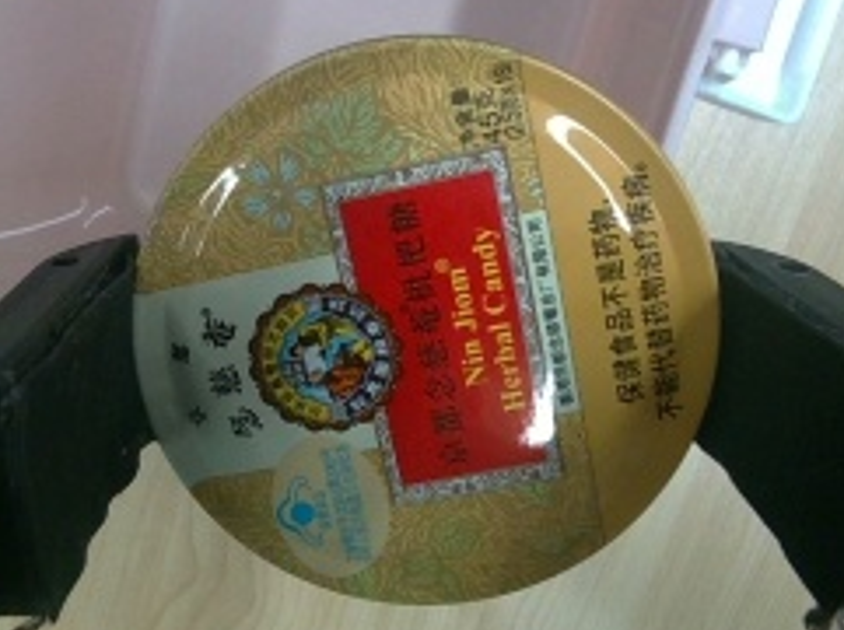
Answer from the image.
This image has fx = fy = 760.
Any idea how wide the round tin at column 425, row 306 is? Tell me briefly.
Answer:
68 millimetres wide.
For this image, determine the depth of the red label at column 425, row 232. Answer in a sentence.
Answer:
It's 86 millimetres away.
